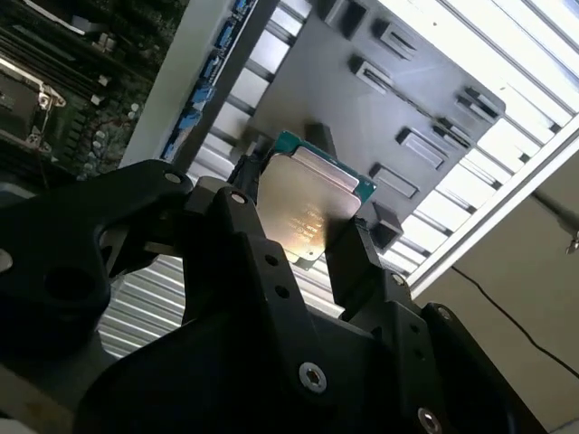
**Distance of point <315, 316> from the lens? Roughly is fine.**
9cm

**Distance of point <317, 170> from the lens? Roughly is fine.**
14cm

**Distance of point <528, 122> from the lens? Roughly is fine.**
38cm

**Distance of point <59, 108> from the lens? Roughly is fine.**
35cm

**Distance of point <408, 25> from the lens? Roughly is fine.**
33cm

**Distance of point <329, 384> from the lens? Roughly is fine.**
6cm

